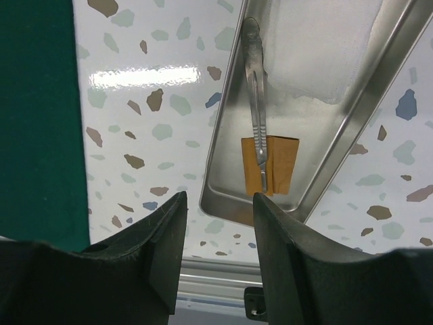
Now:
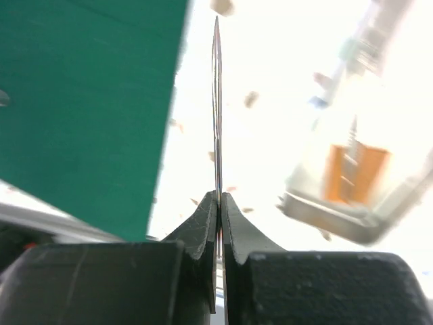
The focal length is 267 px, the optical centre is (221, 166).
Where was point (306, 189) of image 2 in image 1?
[229, 185]
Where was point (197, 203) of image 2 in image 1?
[132, 209]
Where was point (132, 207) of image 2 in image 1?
[70, 221]
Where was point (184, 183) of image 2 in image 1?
[114, 190]
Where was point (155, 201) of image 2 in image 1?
[90, 212]
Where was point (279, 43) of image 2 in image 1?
[169, 42]
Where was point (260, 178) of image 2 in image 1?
[184, 178]
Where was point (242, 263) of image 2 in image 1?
on the gripper
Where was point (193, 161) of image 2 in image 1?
[117, 168]
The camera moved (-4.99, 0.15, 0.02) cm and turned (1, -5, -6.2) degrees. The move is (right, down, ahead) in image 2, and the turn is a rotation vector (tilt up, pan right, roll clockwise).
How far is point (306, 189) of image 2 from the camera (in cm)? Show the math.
Match in image 1: (229, 185)
Lens distortion: small
With the camera's turn undone = (229, 185) rotated by (-1, 5, 6.2) degrees = (250, 192)
Parallax in x = 250 - 306 = -56 px
Pixels from centre = 250 - 221 = 29 px
Depth = (focal length * move right - pixels from centre * move ahead) / parallax = (267 * (-4.99) - 29 * 0.02) / (-56) = (-1332.33 - 0.58) / (-56) = -1332.91 / (-56) = 23.8 cm
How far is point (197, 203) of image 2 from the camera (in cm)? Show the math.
Match in image 1: (132, 209)
Lens distortion: small
With the camera's turn undone = (132, 209) rotated by (-1, 5, 6.2) degrees = (153, 204)
Parallax in x = 153 - 197 = -44 px
Pixels from centre = 153 - 221 = -68 px
Depth = (focal length * move right - pixels from centre * move ahead) / parallax = (267 * (-4.99) - (-68) * 0.02) / (-44) = (-1332.33 - (-1.36)) / (-44) = -1330.97 / (-44) = 30.2 cm
